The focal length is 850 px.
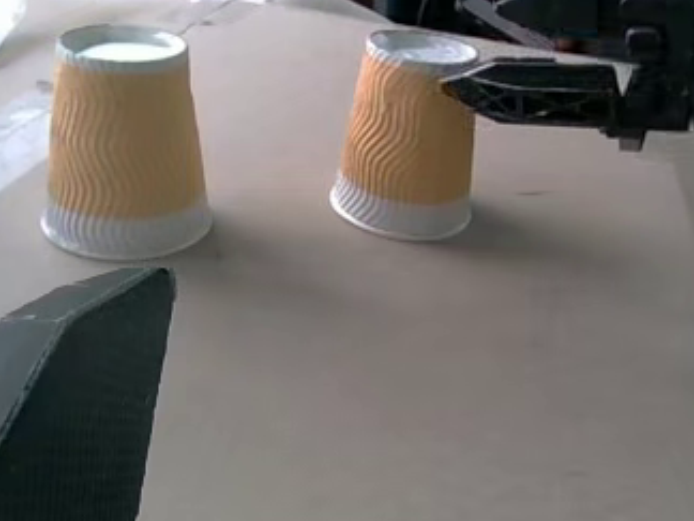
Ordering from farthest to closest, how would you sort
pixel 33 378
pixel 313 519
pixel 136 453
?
pixel 313 519 > pixel 136 453 > pixel 33 378

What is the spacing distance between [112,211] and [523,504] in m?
0.207

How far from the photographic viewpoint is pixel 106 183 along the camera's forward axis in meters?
0.359

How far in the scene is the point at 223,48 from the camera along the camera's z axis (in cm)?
64.0

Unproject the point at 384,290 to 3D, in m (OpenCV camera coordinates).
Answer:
(0.016, 0.013, 0.370)

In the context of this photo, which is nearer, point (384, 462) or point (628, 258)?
point (384, 462)

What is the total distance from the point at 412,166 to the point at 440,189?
19 mm

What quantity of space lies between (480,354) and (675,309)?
0.104m

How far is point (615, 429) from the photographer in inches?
11.80

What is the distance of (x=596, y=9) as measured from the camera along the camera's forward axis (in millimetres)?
337

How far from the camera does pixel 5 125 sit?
1.605 feet

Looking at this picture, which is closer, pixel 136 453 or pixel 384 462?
pixel 136 453

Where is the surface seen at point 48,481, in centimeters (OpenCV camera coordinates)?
(-2.4, 1.8, 7.0)

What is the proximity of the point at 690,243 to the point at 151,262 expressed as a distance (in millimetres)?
270

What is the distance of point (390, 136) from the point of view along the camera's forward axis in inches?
15.61

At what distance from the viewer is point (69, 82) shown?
1.132 feet

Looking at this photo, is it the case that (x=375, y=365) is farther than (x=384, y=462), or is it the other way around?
(x=375, y=365)

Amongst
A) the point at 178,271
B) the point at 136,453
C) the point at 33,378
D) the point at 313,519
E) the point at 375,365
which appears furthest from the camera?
the point at 178,271

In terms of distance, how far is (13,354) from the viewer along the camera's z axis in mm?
71

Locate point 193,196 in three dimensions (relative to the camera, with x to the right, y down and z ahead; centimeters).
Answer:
(-6.8, -2.9, 38.5)

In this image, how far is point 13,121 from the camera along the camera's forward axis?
496mm

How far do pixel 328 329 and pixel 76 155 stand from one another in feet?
0.418

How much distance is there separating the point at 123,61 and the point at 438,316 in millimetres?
163
